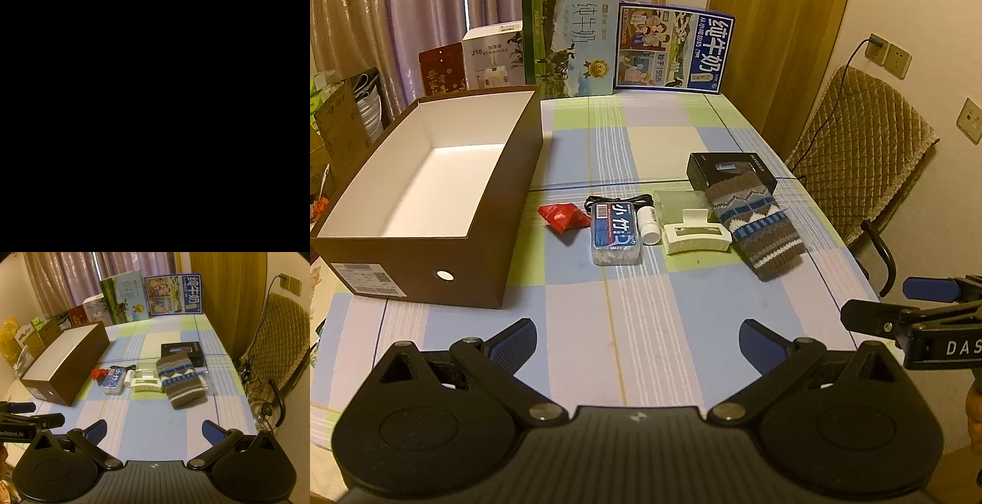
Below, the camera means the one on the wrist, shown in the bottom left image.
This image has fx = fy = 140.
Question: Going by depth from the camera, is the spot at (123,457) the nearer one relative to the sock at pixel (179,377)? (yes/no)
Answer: yes

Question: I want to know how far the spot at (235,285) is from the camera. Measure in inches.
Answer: Approximately 23.4 inches.

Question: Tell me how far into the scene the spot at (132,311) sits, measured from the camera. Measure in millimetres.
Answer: 667 millimetres from the camera.

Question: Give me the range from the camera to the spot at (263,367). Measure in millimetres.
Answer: It's 706 millimetres away.

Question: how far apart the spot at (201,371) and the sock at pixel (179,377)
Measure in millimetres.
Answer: Around 103 millimetres, point to point.

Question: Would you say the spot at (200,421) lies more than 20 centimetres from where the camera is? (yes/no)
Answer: yes

